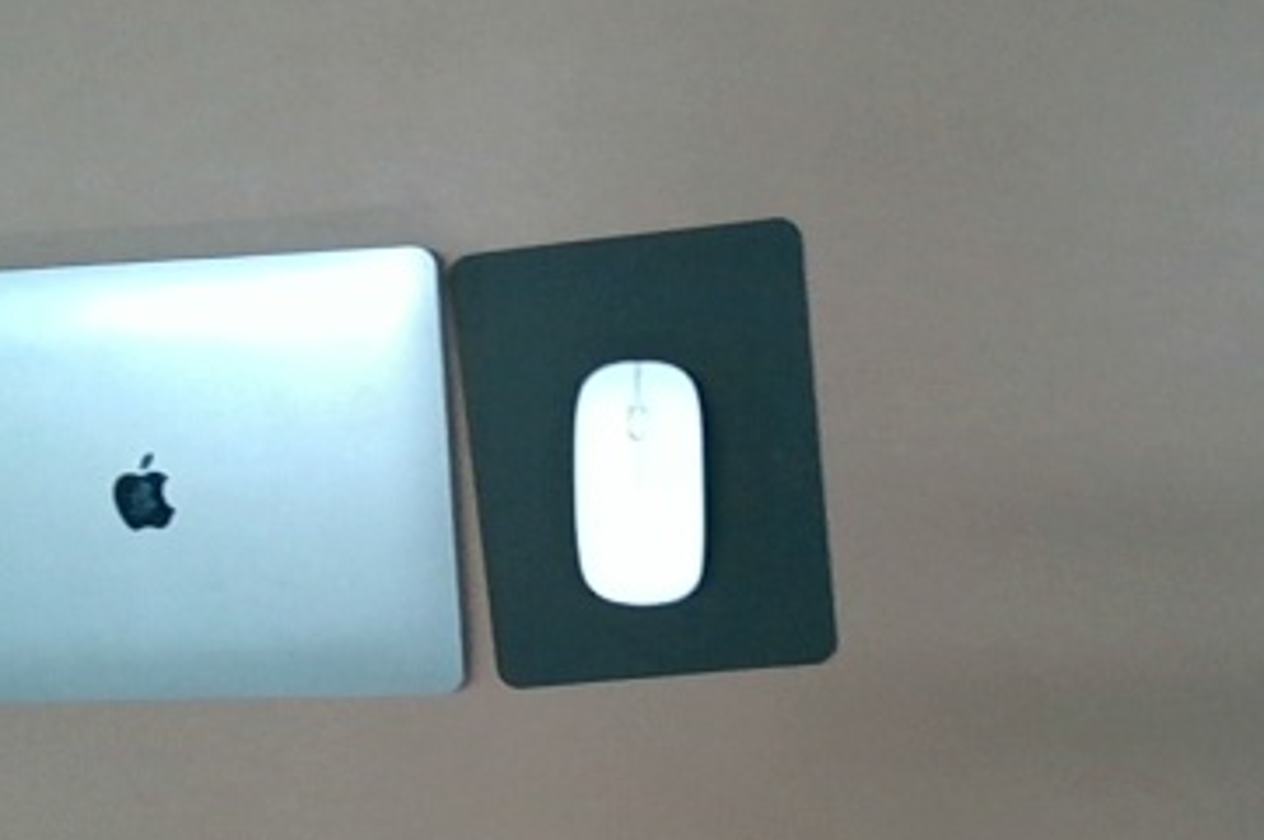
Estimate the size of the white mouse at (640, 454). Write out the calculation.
Real span: about 11.0 cm
Endpoints: (640, 362), (640, 603)
Span in pixels = 603 - 362 = 241 px
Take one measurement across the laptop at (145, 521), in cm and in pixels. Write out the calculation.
Real span: about 21.2 cm
Endpoints: (129, 262), (156, 699)
Span in pixels = sqrt((156 - 129)^2 + (699 - 262)^2) = 438 px
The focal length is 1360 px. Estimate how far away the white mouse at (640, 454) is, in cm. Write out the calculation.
Distance = focal length * real span / span in pixels = 1360 * 11.0 / 241 = 62.1 cm
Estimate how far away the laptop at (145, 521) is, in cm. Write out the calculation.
Distance = focal length * real span / span in pixels = 1360 * 21.2 / 438 = 65.8 cm
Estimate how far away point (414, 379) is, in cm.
63.0
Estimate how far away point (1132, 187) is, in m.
0.60
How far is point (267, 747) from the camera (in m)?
0.68
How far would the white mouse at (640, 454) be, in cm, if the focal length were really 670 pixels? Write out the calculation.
Distance = focal length * real span / span in pixels = 670 * 11.0 / 241 = 30.6 cm
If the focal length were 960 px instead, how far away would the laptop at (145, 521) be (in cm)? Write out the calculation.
Distance = focal length * real span / span in pixels = 960 * 21.2 / 438 = 46.5 cm
